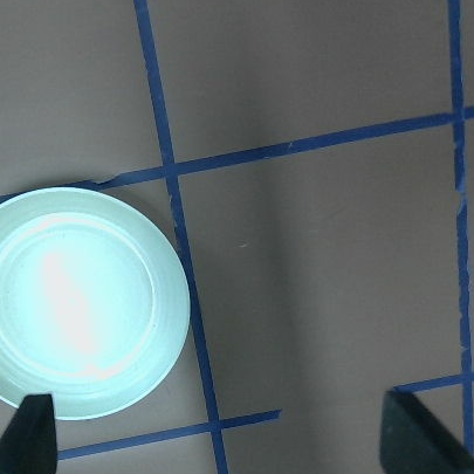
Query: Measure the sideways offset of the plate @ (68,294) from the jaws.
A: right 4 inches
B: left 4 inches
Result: B
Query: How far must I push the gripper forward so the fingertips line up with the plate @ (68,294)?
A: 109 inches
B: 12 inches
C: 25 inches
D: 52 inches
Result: B
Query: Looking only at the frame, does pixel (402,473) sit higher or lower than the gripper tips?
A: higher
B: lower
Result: B
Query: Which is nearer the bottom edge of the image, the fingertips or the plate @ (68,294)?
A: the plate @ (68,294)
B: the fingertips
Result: B
